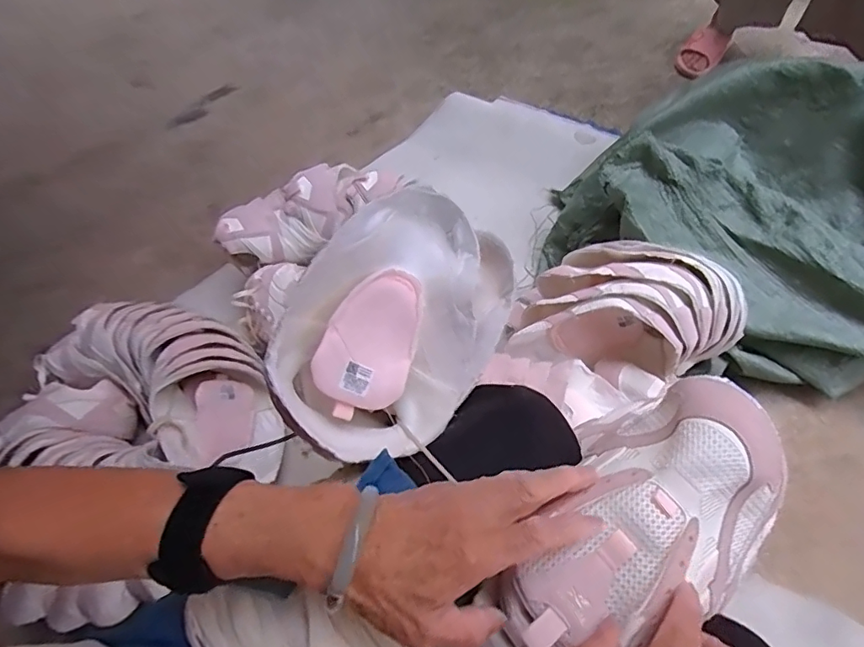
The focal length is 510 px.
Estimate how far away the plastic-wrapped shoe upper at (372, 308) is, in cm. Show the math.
Endpoints: (464, 213), (300, 434)
Real size ≈ 23.6 cm
Apparent size = √((464 − 300)² + (434 − 213)²) = 275 px
Distance from the camera = focal length × real size ÷ apparent size = 510 × 23.6 ÷ 275 = 43.8 cm
